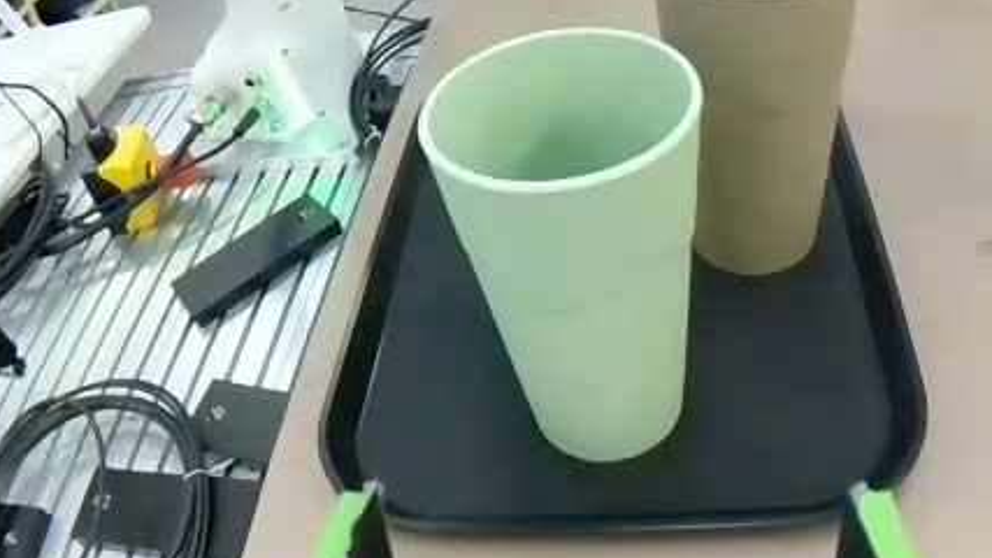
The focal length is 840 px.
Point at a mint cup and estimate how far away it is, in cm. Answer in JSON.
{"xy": [558, 138], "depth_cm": 30.0}
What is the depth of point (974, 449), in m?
0.32
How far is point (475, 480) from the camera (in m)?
0.34
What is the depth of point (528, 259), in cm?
24.6
